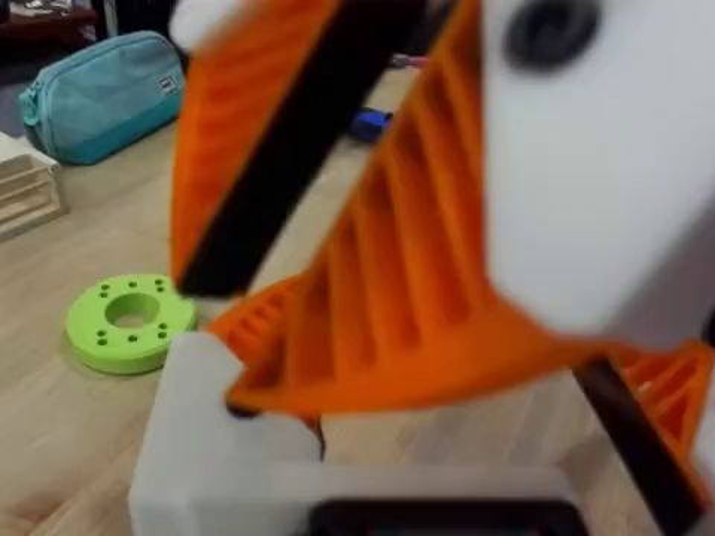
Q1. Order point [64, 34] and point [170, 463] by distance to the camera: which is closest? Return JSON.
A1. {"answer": "point [170, 463]"}

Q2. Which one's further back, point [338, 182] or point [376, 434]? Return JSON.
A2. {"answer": "point [338, 182]"}

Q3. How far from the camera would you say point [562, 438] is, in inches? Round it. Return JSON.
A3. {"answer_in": 14}

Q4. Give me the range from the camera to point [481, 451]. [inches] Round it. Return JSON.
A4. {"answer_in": 14}

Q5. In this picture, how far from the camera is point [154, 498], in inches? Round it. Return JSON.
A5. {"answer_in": 4}

